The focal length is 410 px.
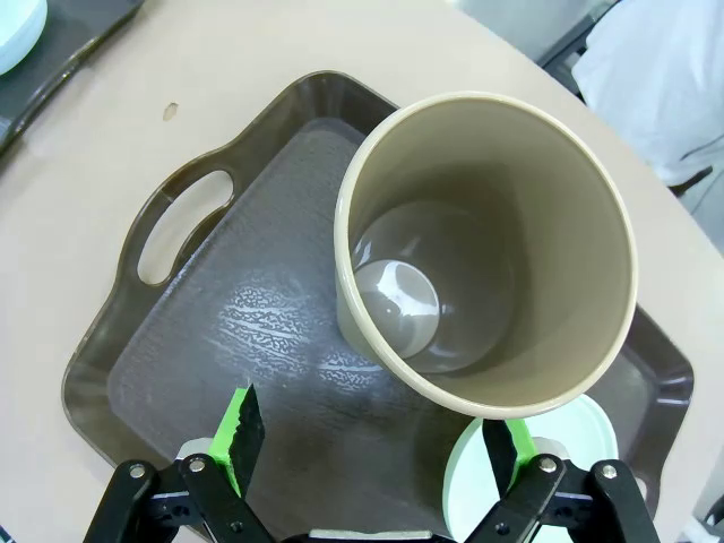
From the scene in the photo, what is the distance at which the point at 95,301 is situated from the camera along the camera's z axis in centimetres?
23.4

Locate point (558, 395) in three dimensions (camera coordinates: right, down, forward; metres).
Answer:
(0.049, 0.029, 0.092)

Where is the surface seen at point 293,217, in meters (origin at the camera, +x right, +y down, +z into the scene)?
(-0.045, -0.039, 0.257)

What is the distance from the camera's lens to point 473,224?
6.75 inches

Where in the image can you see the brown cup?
(487, 260)

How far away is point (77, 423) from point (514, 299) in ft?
0.824

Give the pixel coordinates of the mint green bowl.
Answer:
(566,434)

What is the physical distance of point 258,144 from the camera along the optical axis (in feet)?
0.821

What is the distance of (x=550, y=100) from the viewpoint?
30.5 centimetres

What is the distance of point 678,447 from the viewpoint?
0.881 feet

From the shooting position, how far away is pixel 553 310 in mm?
135

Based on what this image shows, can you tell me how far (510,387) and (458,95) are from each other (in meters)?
0.085

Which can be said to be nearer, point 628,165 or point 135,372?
point 135,372

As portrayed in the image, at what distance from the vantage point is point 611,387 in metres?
0.266

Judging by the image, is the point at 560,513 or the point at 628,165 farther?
the point at 628,165

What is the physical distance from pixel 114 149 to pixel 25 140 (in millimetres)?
101

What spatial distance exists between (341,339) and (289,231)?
0.075m

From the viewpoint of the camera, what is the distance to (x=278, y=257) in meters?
0.252

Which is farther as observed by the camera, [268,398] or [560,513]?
[268,398]
